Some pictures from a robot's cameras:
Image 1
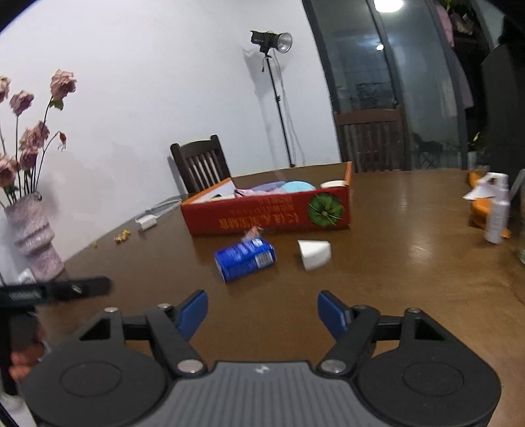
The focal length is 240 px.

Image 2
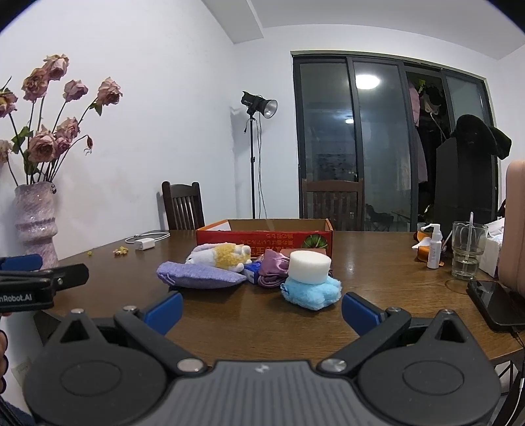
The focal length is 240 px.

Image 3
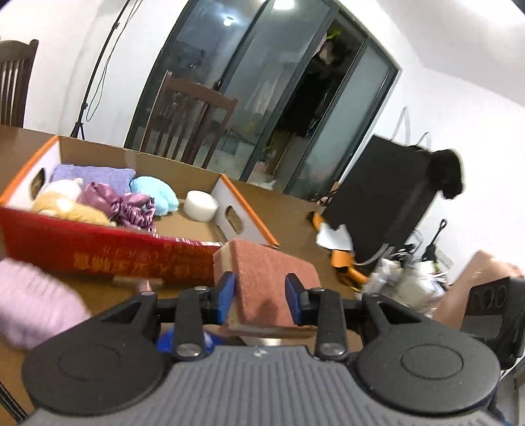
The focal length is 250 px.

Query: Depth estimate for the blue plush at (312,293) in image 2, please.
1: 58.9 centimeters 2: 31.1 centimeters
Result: 2
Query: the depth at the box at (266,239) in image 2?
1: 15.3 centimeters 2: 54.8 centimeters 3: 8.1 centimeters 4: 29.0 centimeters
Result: 2
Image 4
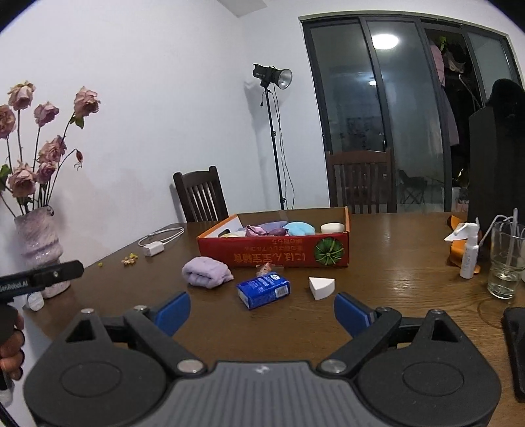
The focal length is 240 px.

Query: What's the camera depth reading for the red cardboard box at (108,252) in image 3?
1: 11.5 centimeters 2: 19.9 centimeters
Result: 2
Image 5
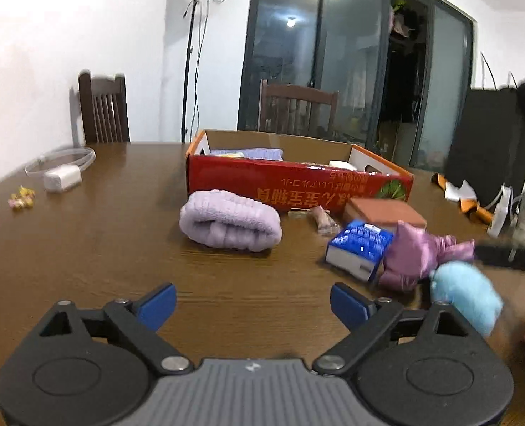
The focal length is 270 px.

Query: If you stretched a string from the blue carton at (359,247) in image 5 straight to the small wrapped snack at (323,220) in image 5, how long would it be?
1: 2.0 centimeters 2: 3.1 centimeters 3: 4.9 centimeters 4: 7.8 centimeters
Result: 4
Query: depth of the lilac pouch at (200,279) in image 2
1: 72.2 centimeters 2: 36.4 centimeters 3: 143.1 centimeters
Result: 2
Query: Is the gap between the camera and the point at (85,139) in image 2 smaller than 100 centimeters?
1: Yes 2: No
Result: 1
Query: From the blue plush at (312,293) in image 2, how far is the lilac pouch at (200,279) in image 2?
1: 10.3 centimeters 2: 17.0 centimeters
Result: 2
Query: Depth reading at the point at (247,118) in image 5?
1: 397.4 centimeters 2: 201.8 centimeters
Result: 2
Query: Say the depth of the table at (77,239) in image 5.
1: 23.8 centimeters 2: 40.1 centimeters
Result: 1
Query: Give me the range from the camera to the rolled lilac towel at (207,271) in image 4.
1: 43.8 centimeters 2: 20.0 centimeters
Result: 1
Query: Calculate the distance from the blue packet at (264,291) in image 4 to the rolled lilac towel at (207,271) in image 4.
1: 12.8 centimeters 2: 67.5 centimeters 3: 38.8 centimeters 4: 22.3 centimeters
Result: 1
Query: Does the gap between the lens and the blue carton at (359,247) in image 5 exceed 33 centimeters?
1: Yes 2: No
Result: 2
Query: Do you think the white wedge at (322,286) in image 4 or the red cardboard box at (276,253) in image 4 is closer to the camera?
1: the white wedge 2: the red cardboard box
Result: 1
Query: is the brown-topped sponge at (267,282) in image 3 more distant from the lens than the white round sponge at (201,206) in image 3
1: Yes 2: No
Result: 2
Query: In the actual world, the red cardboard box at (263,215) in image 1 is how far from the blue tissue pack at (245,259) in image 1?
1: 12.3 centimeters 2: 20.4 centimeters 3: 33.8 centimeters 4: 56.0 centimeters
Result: 1
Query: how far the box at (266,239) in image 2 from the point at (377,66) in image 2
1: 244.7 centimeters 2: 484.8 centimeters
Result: 1
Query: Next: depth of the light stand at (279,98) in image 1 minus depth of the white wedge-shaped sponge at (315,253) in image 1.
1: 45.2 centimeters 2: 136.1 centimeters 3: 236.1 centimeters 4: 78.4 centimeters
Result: 2
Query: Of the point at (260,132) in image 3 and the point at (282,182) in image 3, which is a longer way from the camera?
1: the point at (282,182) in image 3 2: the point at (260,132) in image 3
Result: 1
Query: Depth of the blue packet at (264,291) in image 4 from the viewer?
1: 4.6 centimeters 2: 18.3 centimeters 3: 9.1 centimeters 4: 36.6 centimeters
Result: 4
